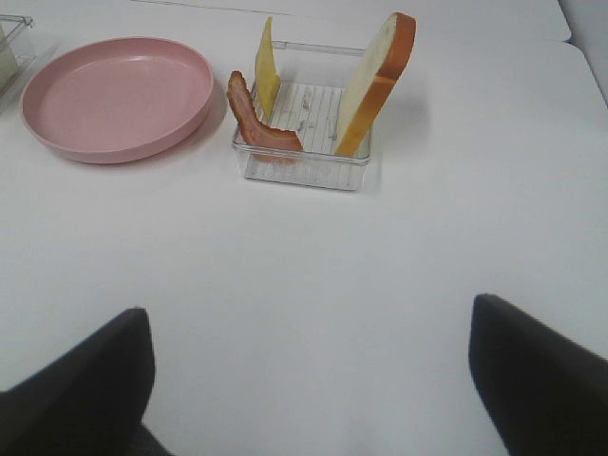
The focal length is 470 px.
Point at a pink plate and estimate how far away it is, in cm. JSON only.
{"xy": [119, 100], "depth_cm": 55.1}
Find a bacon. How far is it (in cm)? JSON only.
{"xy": [256, 133], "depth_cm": 46.6}
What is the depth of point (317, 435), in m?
0.33
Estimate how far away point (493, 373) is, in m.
0.11
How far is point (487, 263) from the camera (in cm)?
42.1
